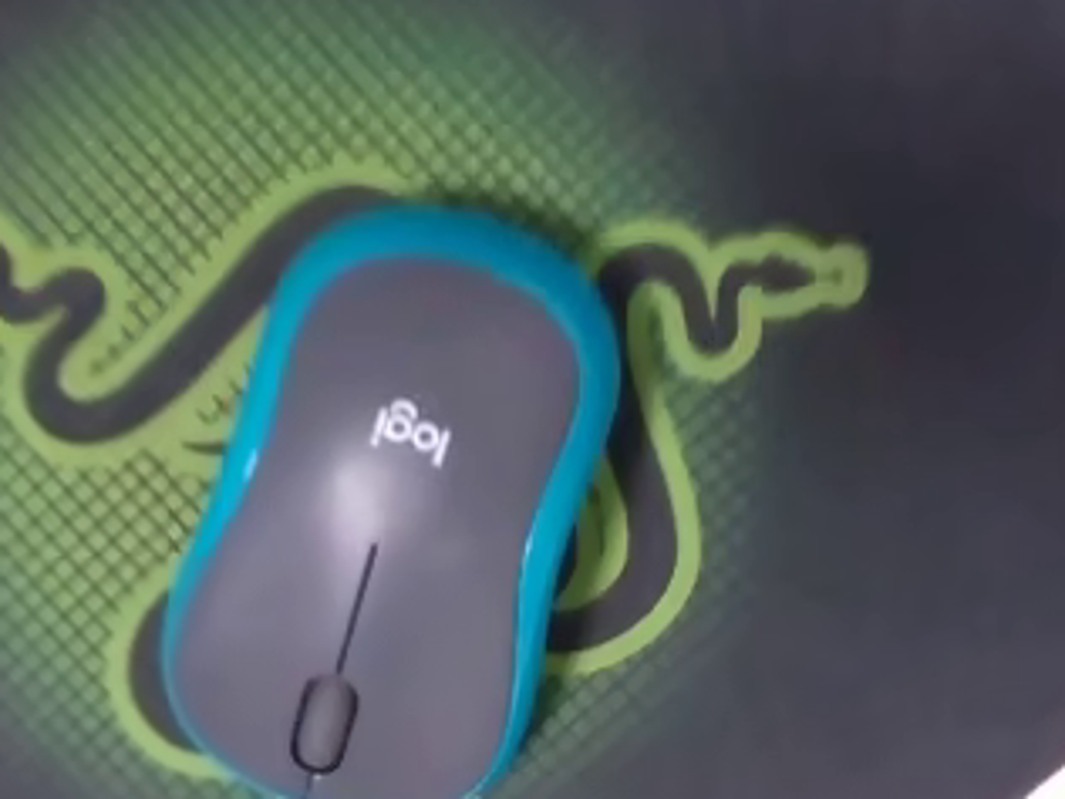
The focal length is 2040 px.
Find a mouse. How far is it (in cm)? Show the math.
Pixel: (365, 578)
Opposite edges: (225, 465), (563, 557)
Size in pixels = sqrt((563 - 225)^2 + (557 - 465)^2) = 350 px
Real size: about 5.2 cm
Distance = focal length * real size / size in pixels = 2040 * 5.2 / 350 = 30.3 cm
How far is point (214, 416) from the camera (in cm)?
33.2
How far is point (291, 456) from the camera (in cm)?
29.9
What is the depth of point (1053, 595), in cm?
32.8
